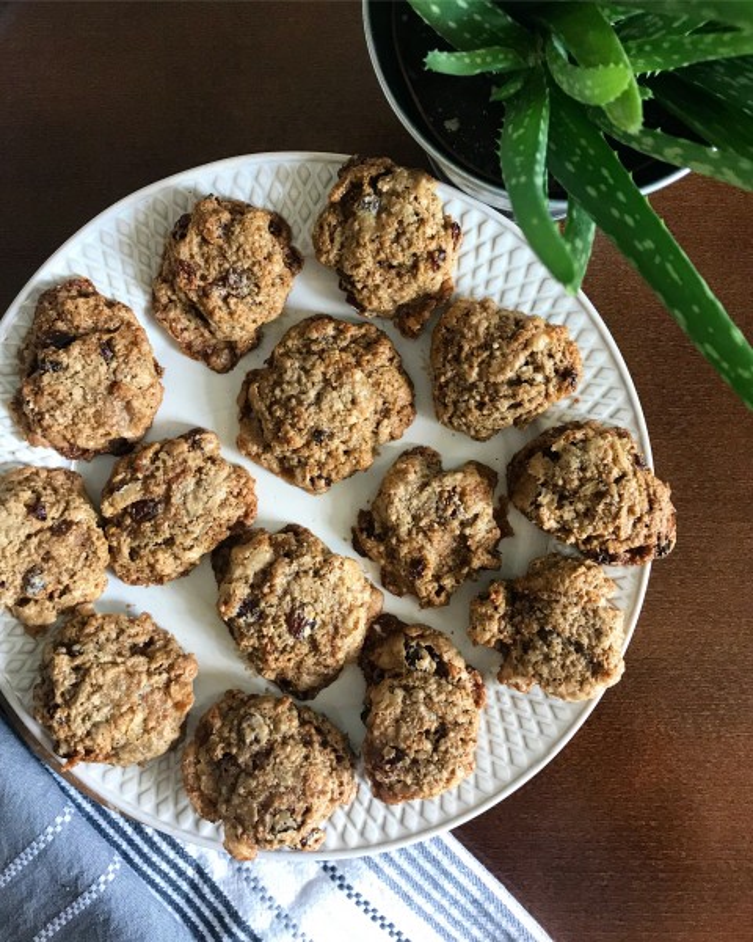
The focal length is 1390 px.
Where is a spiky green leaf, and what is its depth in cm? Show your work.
Position in the image: (532, 175)
Edge pixels: (529, 73), (570, 289)
Apparent span = √((570 - 529)² + (289 - 73)²) = 220 px
True span ≈ 6.6 cm
Distance = focal length × true span / apparent span = 1390 × 6.6 / 220 = 41.7 cm
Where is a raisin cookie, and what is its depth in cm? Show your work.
Position in the image: (418, 711)
Edge pixels: (411, 625), (422, 796)
Apparent span = √((422 - 411)² + (796 - 625)²) = 171 px
True span ≈ 6.8 cm
Distance = focal length × true span / apparent span = 1390 × 6.8 / 171 = 55.3 cm
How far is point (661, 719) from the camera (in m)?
0.598
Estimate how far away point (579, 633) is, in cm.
54.7
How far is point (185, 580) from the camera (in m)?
0.576
